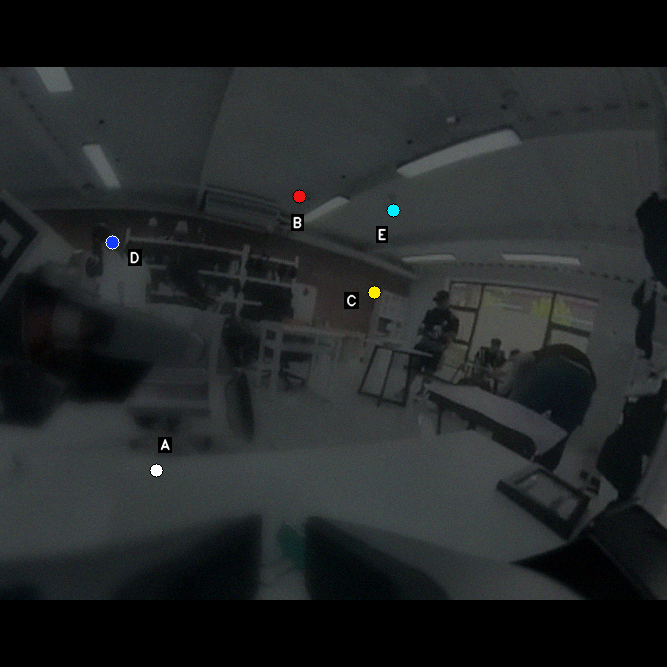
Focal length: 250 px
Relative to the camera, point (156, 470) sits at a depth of 0.18 meters.
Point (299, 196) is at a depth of 4.08 meters.
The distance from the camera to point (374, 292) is 5.77 meters.
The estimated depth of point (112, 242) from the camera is 3.50 meters.
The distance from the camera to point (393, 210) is 4.22 meters.
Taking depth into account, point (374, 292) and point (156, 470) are 5.79 meters apart.
